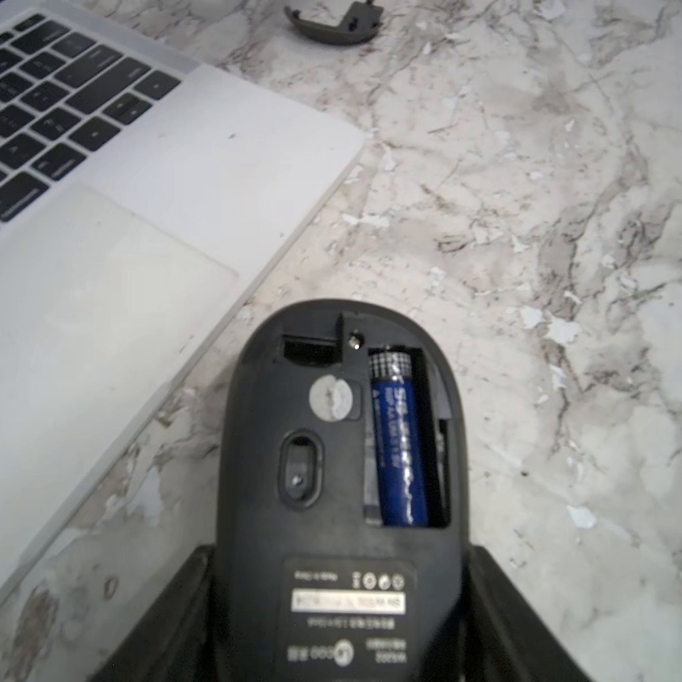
Input: Would a move to the left bring the gripper in line with the laptop? Yes or no?
Output: yes
Input: Looking at this wrist-camera photo, should the end effector go up or down to be pointed right at the laptop?
Output: up
Input: How far forward is the laptop, measured from the fingertips along where the gripper points in centimetres?
Output: about 10.2cm
